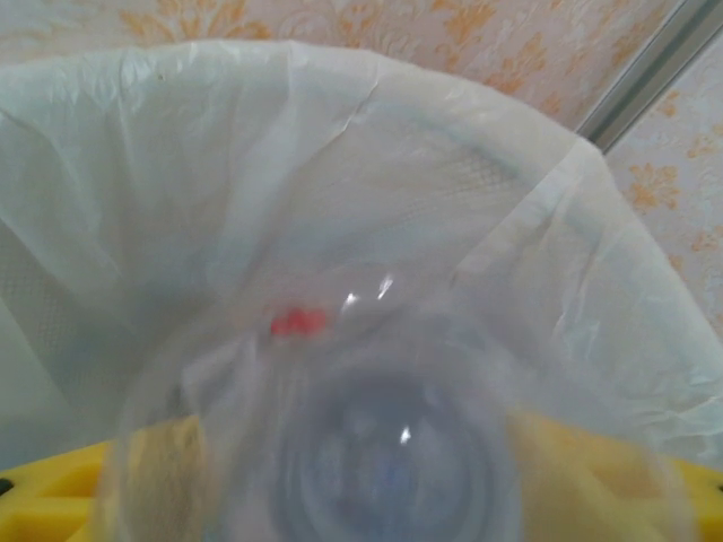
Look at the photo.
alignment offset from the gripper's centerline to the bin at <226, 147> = left: 54 mm, then up: 40 mm
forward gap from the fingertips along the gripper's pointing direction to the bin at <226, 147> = 108 mm
